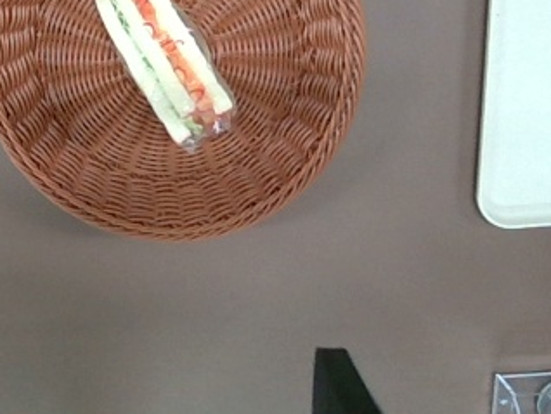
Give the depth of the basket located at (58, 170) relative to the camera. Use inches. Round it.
21 in
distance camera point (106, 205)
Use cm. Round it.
54 cm
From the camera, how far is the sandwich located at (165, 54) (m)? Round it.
0.45 m
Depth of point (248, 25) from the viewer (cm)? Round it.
54 cm
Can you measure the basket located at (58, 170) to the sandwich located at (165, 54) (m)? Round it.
0.14 m
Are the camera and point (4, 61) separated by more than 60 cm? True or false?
false
